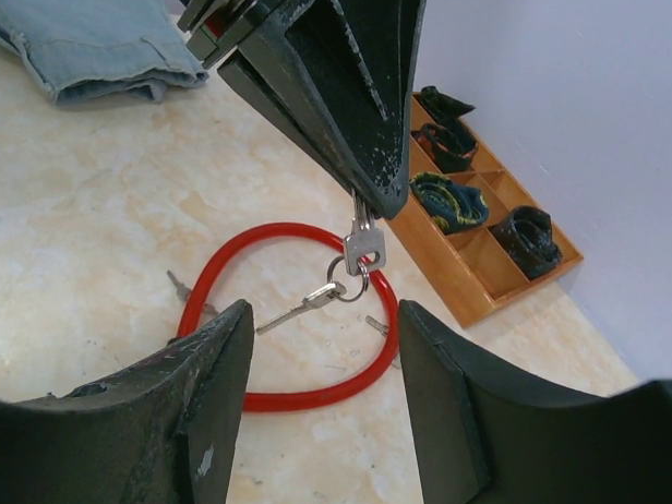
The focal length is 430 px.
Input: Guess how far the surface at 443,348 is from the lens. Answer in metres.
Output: 0.098
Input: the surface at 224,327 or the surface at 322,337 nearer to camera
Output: surface at 224,327
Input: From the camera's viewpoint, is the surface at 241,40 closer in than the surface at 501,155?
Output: yes
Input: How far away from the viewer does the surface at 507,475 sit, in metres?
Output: 0.062
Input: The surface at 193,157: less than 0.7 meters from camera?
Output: yes
